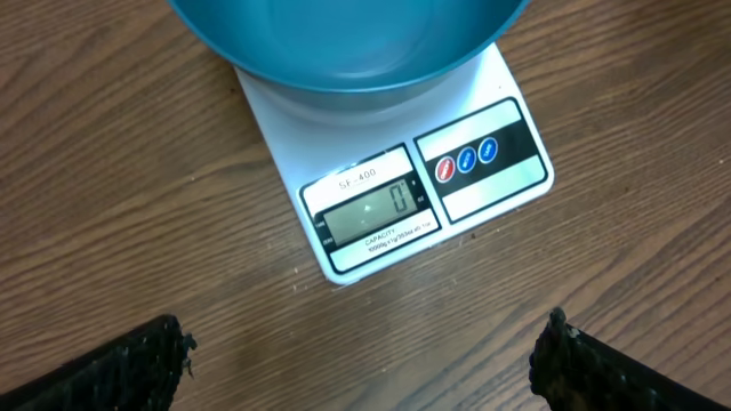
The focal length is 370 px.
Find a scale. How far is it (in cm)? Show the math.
Pixel: (402, 172)
Opposite edges: (283, 182), (514, 81)
Size in pixels = sqrt((514 - 283)**2 + (182 - 81)**2) = 252 px
True size ~ 15.1 cm
Depth = focal length * true size / size in pixels = 370 * 15.1 / 252 = 22.2 cm
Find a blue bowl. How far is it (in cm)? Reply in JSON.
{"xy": [326, 46], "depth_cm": 21.2}
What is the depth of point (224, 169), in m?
0.234
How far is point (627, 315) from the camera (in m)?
0.230
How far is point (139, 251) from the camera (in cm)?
22.6
